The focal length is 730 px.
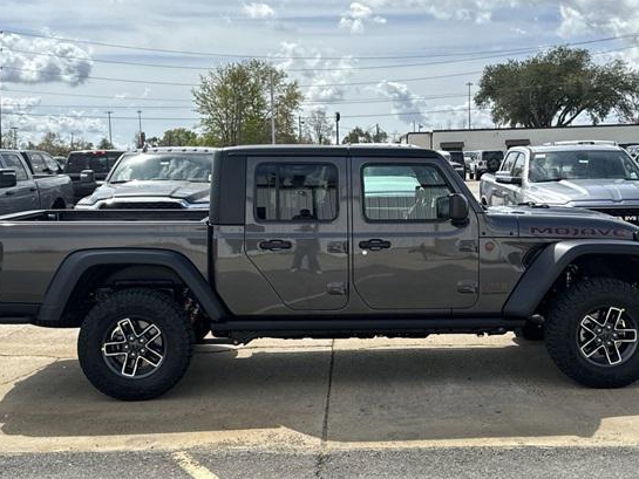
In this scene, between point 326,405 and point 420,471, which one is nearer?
point 420,471

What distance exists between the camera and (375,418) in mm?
5044

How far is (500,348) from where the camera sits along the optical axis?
6.77 m

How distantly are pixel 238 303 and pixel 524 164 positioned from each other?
689 centimetres

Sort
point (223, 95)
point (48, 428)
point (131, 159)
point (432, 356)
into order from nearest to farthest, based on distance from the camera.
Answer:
point (48, 428)
point (432, 356)
point (131, 159)
point (223, 95)

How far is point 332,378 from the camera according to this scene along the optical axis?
5.97 meters

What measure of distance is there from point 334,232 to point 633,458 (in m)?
2.48

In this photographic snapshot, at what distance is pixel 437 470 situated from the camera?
419cm

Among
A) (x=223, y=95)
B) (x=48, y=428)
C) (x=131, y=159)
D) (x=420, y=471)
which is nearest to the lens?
(x=420, y=471)

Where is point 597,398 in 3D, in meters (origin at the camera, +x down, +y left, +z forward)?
(1.17, -2.03, 5.30)

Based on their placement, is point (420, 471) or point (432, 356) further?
point (432, 356)

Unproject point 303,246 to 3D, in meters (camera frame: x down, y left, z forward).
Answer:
(0.05, 0.12, 5.39)

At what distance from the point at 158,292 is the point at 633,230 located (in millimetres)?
3673

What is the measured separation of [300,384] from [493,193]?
286 inches

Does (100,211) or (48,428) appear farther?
(100,211)

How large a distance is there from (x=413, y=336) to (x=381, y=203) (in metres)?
1.05

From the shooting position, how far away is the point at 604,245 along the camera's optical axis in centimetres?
541

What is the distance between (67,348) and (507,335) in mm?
4306

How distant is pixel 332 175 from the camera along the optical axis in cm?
551

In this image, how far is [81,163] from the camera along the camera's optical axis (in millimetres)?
21559

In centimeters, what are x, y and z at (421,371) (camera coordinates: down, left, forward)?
(111, -85, 609)

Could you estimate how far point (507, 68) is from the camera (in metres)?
75.4

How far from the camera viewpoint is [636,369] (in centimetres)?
544
